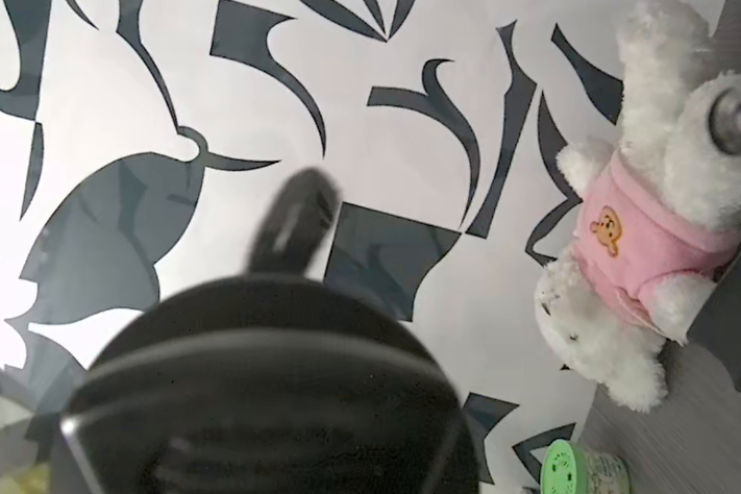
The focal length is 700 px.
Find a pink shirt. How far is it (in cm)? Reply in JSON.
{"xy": [636, 244], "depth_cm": 54.6}
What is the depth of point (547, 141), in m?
0.721
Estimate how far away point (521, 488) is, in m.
0.792
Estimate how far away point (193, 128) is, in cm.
72.9
